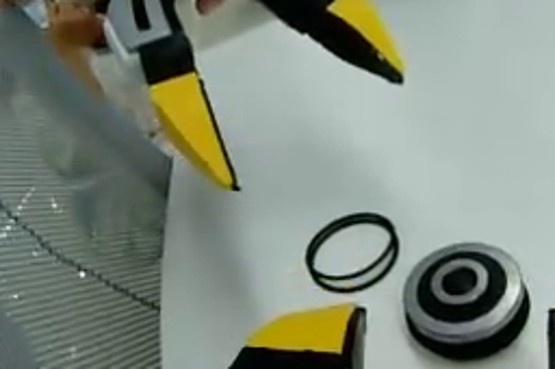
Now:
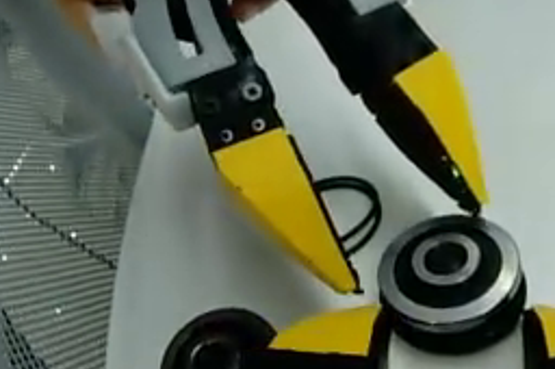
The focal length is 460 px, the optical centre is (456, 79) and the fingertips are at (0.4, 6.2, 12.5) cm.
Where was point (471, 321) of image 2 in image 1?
[481, 333]
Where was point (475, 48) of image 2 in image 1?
[469, 76]
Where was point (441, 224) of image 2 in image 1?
[454, 252]
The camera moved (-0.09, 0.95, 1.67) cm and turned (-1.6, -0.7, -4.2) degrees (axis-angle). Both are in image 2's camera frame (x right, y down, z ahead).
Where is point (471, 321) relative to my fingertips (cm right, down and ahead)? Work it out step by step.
Same point in image 1: (481, 333)
Lens distortion: too large to triangulate
Estimated depth ≈ 10.7 cm
Right of the camera ≈ 0.4 cm
Down from the camera ≈ 6.2 cm
Offset = (right, down, depth) − fingertips = (0.4, 6.2, 10.7) − (0.4, 6.2, 12.5) = (0.0, 0.0, -1.8) cm
Between the fingers? yes
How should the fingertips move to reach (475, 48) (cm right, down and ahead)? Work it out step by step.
Same point in image 1: (469, 76)
Lens distortion: small
Without the rotation = (469, 76) rotated by (1.6, 0.7, 4.2) degrees = (475, 64)
Disparity in y = 64 − 48 = 16 px
Pixels from centre = 64 − 79 = -15 px
Depth = (focal length × move down − pixels from centre × move ahead) ÷ disparity = (460 × 0.95 − (-15) × 1.67) ÷ 16 = (437 − (-25.05)) ÷ 16 = 462.05 ÷ 16 = 28.9 cm
Right of the camera = (x − centre x) × depth ÷ focal length = (475 − 456) × 28.9 ÷ 460 = 1.2 cm
Down from the camera = (y − centre y) × depth ÷ focal length = (48 − 79) × 28.9 ÷ 460 = -1.9 cm
Offset = (right, down, depth) − fingertips = (1.2, -1.9, 28.9) − (0.4, 6.2, 12.5) = (0.8, -8.1, 16.4) cm
Between the fingers? no
